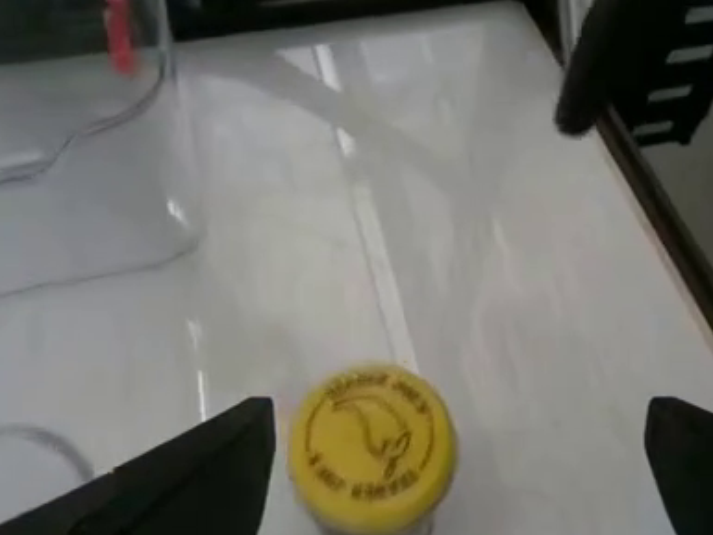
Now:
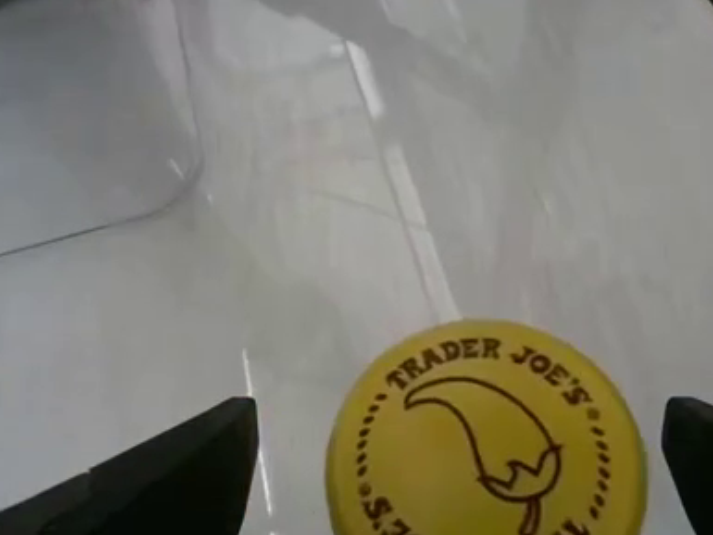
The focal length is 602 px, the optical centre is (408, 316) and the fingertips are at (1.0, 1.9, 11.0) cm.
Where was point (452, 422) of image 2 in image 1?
[357, 418]
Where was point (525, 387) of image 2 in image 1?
[397, 403]
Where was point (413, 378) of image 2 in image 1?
[340, 394]
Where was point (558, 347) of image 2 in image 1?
[419, 382]
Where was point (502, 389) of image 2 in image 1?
[385, 403]
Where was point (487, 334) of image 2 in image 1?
[382, 371]
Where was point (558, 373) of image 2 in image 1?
[416, 396]
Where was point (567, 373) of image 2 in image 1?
[420, 396]
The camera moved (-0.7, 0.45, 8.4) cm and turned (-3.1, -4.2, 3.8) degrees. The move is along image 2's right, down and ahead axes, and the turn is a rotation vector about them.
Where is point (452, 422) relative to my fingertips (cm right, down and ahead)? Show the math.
Same point in image 1: (357, 418)
Lens distortion: small
Without the rotation = (357, 418) rotated by (3.1, 4.2, -3.8) degrees = (407, 386)
Disparity in x = 407 - 452 = -45 px
Pixels from centre = 407 - 408 = -1 px
Depth = (focal length * move right - pixels from centre * move ahead) / disparity = (602 * (-0.7) - (-1) * 8.4) / (-45) = (-421.4 - (-8.4)) / (-45) = -413 / (-45) = 9.2 cm
Right of the camera = (x - centre x) * depth / focal length = (452 - 408) * 9.2 / 602 = 0.7 cm
Down from the camera = (y - centre y) * depth / focal length = (422 - 316) * 9.2 / 602 = 1.6 cm
Offset = (right, down, depth) - fingertips = (0.7, 1.6, 9.2) - (1.0, 1.9, 11.0) = (-0.3, -0.3, -1.8) cm
Between the fingers? yes
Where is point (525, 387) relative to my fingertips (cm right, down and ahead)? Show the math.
Same point in image 1: (397, 403)
Lens distortion: small
Without the rotation = (397, 403) rotated by (3.1, 4.2, -3.8) degrees = (446, 369)
Disparity in x = 446 - 525 = -79 px
Pixels from centre = 446 - 408 = 38 px
Depth = (focal length * move right - pixels from centre * move ahead) / disparity = (602 * (-0.7) - 38 * 8.4) / (-79) = (-421.4 - 319.2) / (-79) = -740.6 / (-79) = 9.4 cm
Right of the camera = (x - centre x) * depth / focal length = (525 - 408) * 9.4 / 602 = 1.8 cm
Down from the camera = (y - centre y) * depth / focal length = (387 - 316) * 9.4 / 602 = 1.1 cm
Offset = (right, down, depth) - fingertips = (1.8, 1.1, 9.4) - (1.0, 1.9, 11.0) = (0.8, -0.8, -1.6) cm
Between the fingers? maybe
